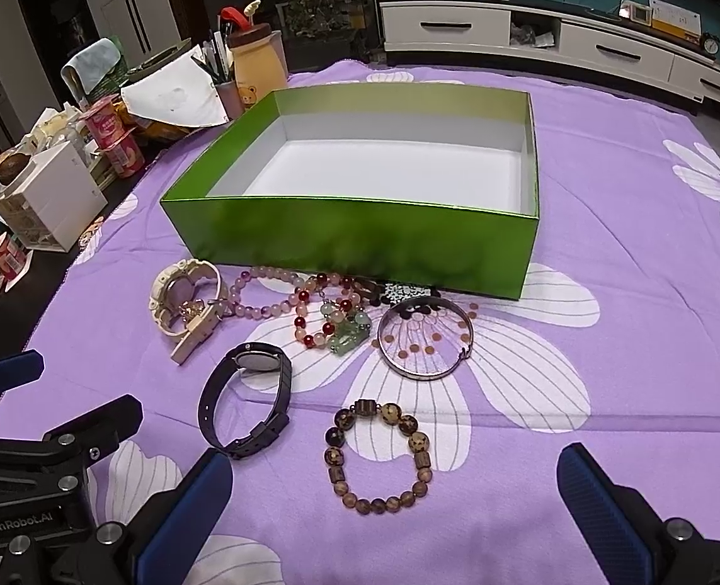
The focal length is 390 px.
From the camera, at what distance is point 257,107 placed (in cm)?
37.8

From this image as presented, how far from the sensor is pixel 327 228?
25.4 cm

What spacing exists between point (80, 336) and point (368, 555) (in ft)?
1.083

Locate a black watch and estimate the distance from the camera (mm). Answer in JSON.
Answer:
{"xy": [247, 398], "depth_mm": 240}

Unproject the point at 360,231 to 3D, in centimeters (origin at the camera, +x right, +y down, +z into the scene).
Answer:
(0.0, -3.9, 24.7)

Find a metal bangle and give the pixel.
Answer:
(426, 339)

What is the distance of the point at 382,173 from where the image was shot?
1.210ft

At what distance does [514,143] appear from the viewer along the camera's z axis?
0.359m

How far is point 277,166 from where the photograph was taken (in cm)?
41.2

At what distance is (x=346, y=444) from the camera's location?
21.2 centimetres

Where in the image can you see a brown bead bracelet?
[381,458]

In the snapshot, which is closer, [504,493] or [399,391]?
[504,493]

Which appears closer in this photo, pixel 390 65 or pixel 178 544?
pixel 178 544

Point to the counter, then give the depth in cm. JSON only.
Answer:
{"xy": [686, 282], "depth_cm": 23.8}

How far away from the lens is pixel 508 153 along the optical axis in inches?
14.40

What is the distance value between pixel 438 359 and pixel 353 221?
0.334ft

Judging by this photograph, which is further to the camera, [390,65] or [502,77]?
[390,65]

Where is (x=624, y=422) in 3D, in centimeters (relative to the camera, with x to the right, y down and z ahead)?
(16.0, 7.6, 18.5)

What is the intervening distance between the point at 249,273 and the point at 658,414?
0.317 meters

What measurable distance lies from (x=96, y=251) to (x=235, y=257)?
235 millimetres

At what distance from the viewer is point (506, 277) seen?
23.8 centimetres
